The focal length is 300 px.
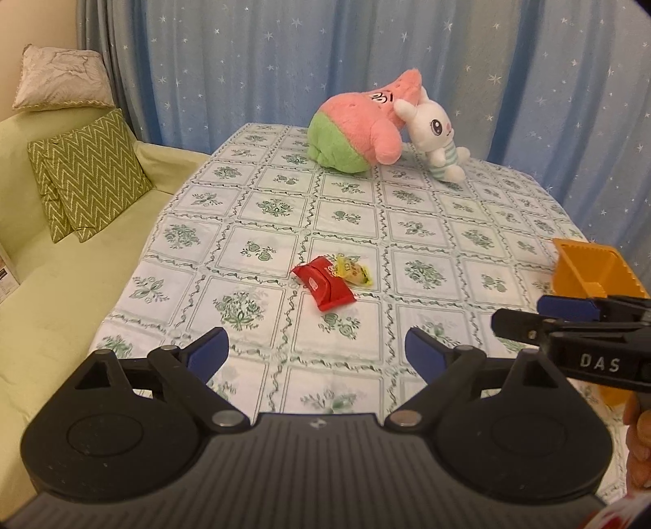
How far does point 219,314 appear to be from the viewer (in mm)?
277

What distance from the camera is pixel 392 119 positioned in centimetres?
46.8

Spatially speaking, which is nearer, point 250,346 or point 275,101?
point 250,346

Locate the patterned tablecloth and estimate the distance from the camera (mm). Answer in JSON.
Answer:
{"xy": [261, 212], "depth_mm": 396}

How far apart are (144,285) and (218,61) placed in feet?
2.77

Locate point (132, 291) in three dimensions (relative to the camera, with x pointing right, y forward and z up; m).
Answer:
(-0.194, 0.278, -0.036)

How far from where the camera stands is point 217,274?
0.31m

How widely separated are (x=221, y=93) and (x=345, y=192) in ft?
2.30

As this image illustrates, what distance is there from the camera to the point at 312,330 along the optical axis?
27.6 cm

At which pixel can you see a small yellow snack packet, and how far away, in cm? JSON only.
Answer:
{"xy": [353, 272], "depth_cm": 31.3}

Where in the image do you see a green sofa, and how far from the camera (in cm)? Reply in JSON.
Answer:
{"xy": [61, 285], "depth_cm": 64.9}

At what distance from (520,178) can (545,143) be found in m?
0.16

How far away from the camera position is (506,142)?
27.24 inches

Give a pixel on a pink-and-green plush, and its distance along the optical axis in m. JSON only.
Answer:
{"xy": [358, 126], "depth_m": 0.436}

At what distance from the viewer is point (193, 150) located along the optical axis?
107.8 cm

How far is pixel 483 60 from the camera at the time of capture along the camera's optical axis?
20.52 inches

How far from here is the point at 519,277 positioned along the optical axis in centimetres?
35.2

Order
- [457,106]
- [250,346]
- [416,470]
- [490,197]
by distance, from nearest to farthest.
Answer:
[416,470], [250,346], [490,197], [457,106]

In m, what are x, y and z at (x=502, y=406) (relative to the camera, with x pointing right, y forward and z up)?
(0.044, 0.056, -0.036)

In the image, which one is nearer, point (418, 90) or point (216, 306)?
point (216, 306)

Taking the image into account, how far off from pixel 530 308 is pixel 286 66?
0.83m

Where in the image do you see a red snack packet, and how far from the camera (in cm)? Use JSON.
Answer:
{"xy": [324, 284], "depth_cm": 29.4}

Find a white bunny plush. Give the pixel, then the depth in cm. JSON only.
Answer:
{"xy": [438, 134], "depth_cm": 46.4}
